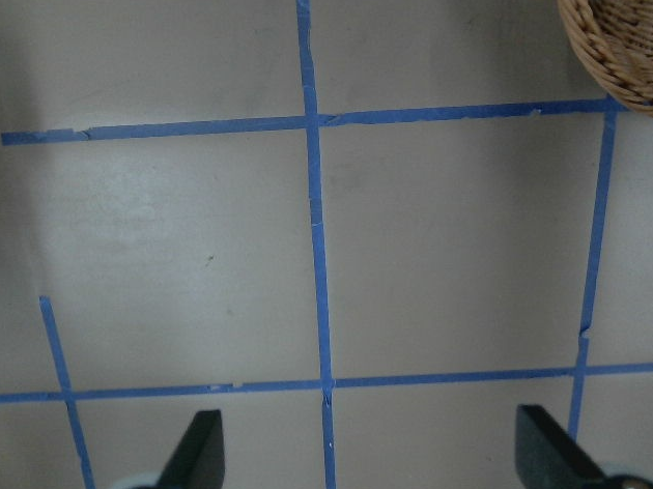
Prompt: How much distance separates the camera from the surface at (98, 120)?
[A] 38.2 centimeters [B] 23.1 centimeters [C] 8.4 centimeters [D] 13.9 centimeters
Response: [A]

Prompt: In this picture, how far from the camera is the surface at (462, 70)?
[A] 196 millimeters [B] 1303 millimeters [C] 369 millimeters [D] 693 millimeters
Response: [C]

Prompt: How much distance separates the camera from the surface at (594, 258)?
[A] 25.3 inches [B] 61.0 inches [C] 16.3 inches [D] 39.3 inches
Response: [C]

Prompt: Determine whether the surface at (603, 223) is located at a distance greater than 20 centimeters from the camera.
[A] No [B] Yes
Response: [B]

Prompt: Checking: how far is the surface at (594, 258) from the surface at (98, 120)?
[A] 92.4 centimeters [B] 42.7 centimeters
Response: [B]

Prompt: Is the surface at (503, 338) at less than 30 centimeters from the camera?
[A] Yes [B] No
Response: [B]

